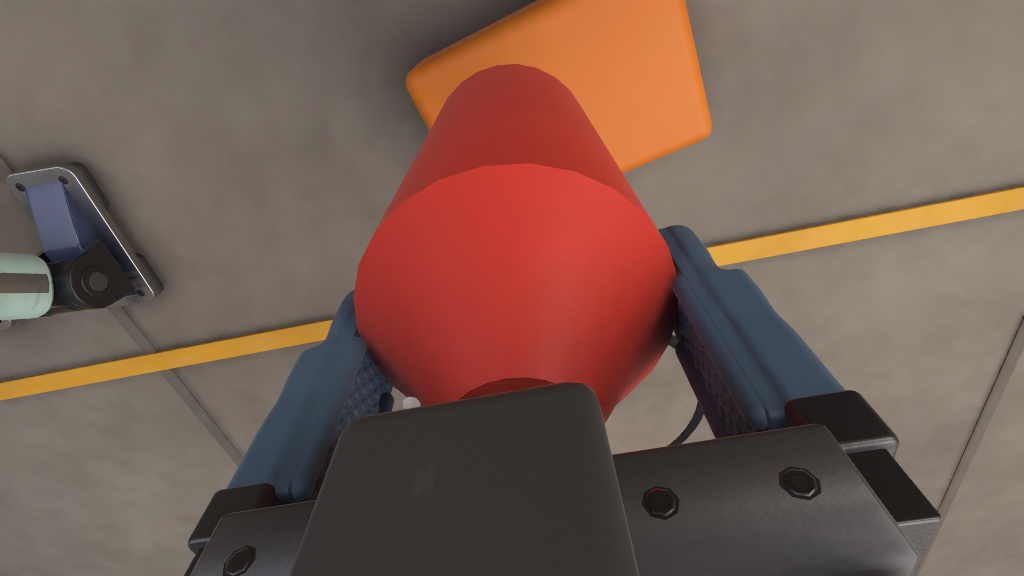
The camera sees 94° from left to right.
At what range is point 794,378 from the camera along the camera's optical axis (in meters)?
0.087

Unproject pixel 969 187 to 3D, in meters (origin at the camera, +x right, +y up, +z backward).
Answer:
(0.488, 0.107, -0.509)

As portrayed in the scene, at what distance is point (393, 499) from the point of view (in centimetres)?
4.7

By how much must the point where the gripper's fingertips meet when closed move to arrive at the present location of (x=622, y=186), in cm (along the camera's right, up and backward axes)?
(2.6, 2.8, 3.3)

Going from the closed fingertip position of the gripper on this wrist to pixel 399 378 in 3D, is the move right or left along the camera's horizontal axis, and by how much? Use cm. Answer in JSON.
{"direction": "left", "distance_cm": 3.2}

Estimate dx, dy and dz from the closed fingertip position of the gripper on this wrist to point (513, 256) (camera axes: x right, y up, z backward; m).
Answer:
(-0.002, 0.009, 0.055)

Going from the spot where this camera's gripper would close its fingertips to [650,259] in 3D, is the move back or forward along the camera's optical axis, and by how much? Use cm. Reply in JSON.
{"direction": "back", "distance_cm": 4.1}

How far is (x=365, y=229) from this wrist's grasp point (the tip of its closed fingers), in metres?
0.409

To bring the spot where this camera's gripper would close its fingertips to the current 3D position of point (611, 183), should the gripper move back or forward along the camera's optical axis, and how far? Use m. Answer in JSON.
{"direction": "back", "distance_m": 0.042}

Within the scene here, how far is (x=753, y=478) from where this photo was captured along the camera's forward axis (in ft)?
0.208

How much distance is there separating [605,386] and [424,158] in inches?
3.41

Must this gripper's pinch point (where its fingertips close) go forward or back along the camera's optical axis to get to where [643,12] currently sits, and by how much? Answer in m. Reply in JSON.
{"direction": "forward", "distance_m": 0.191}

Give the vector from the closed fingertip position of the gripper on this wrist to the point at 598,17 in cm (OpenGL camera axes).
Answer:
(6.1, 20.0, -19.2)

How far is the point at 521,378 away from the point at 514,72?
7.18 inches

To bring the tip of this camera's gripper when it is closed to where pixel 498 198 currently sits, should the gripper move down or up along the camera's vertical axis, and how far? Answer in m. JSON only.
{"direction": "up", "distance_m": 0.022}

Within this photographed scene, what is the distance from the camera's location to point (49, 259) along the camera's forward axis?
1.609 feet

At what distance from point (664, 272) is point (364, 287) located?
0.252 feet

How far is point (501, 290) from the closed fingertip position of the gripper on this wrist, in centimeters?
5.8

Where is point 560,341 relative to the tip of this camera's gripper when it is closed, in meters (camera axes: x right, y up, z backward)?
(0.007, -0.009, 0.062)

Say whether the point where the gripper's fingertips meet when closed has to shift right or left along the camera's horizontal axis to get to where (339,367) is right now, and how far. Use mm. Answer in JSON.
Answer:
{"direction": "left", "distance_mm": 47}
